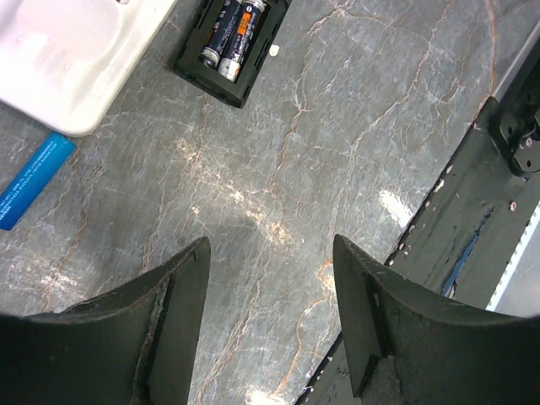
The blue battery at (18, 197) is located 0.103 meters from the end effector's fingertips.
